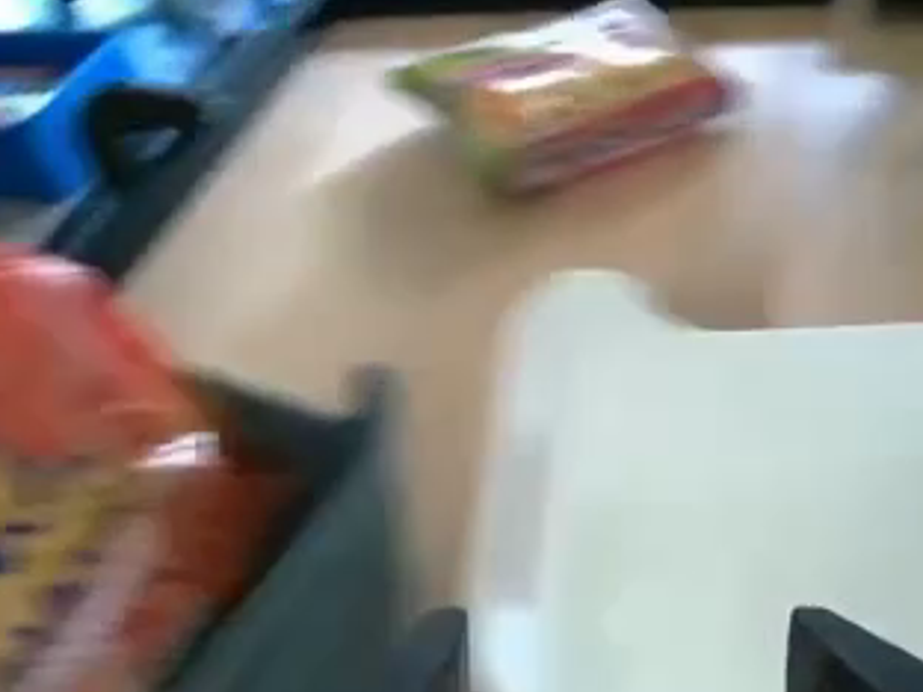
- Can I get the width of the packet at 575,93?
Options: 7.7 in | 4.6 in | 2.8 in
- 4.6 in
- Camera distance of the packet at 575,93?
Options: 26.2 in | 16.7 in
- 16.7 in
